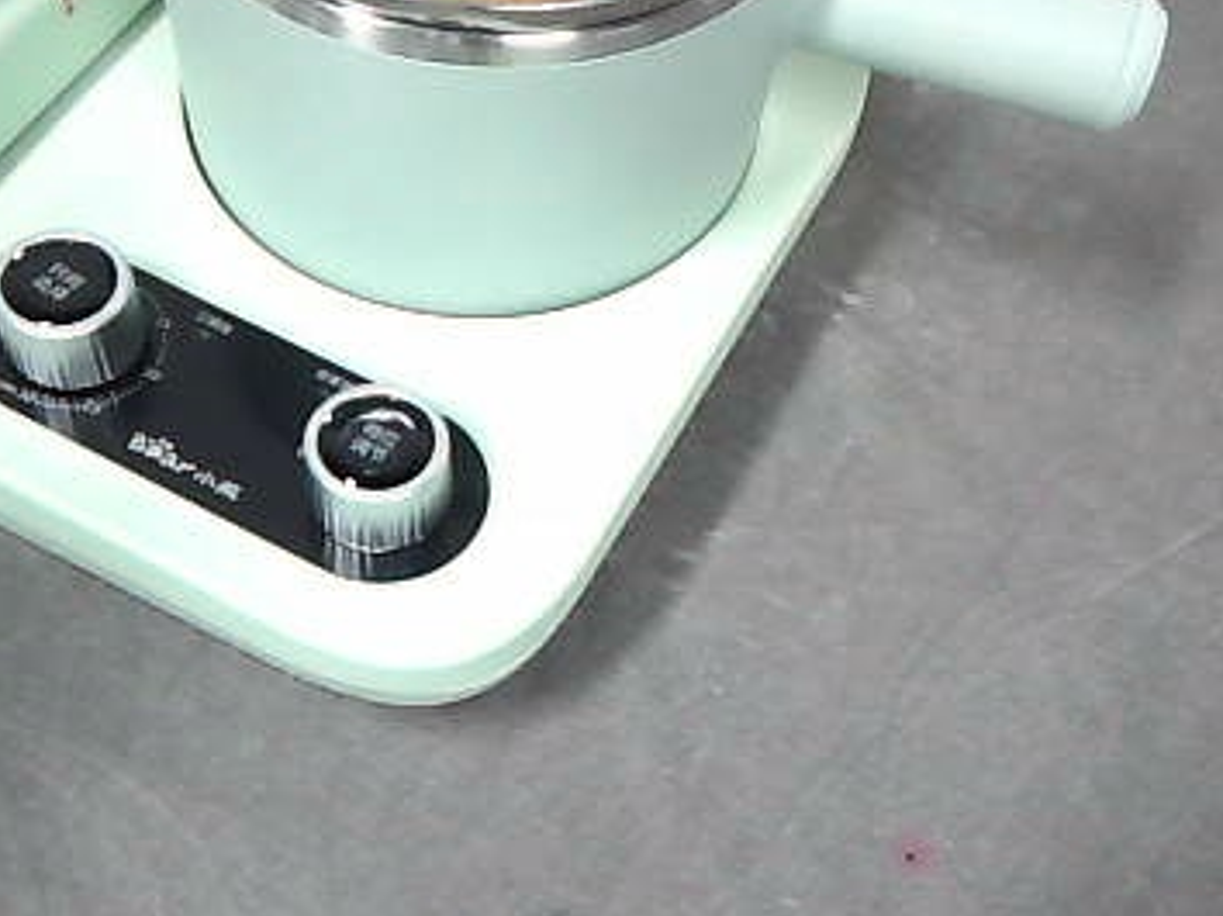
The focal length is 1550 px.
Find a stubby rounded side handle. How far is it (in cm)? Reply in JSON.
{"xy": [1062, 46], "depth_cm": 35.2}
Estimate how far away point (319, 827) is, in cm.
37.9
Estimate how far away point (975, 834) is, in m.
0.39
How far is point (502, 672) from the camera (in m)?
0.35
